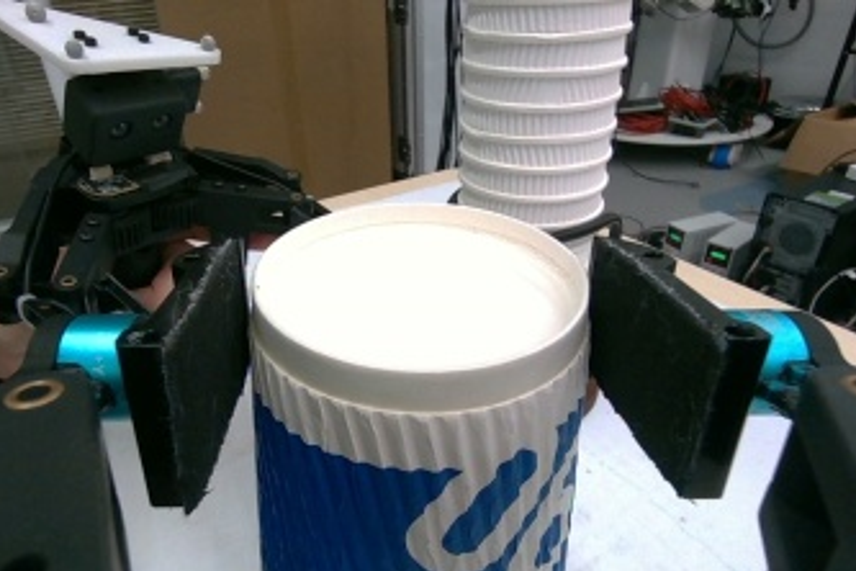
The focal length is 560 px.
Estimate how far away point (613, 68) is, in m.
0.250
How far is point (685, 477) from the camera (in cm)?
8.0
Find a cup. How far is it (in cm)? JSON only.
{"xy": [412, 474], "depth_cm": 8.1}
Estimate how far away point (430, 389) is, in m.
0.077
